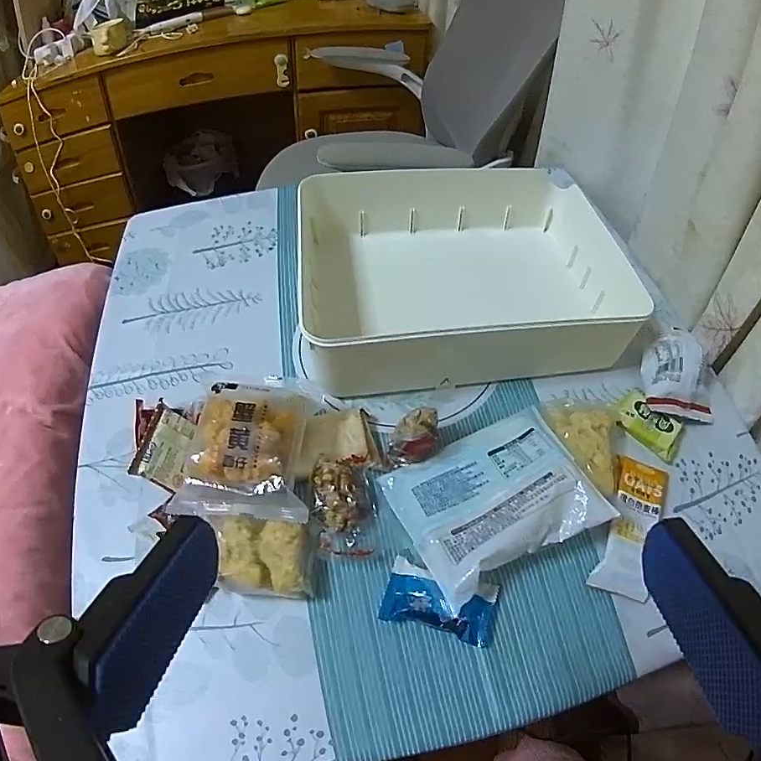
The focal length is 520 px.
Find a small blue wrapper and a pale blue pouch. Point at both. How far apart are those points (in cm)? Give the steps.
Small blue wrapper: pixel (440, 602), depth ≈ 36.6 cm
Pale blue pouch: pixel (494, 504), depth ≈ 39.7 cm
Difference in the image plane ≈ 8.2 cm
Depth difference = 39.7 - 36.6 = 3.1 cm
Distance = √(difference in the image plane² + depth difference²) = √(8.2² + 3.1²) = 8.8 cm
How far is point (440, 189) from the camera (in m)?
0.569
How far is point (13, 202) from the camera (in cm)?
108.9
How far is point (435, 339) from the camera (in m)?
0.420
